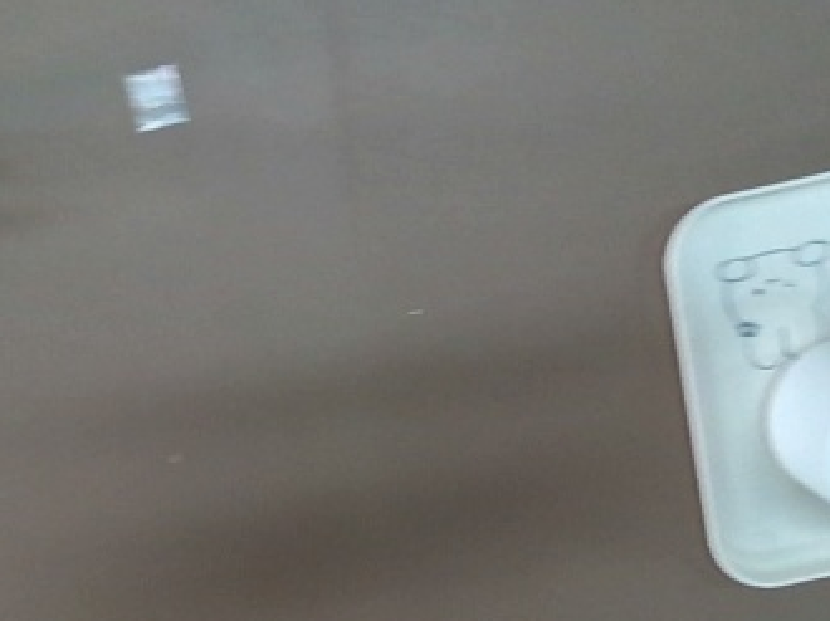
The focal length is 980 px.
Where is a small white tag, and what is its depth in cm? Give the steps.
Pixel: (157, 101)
Edge pixels: (149, 68), (164, 127)
Size in pixels = √((164 − 149)² + (127 − 68)²) = 61 px
Actual size ≈ 3.0 cm
Depth = focal length × actual size / size in pixels = 980 × 3.0 / 61 = 48.2 cm
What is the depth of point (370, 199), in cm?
51.3
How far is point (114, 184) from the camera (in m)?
0.51
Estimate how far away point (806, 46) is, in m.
0.50
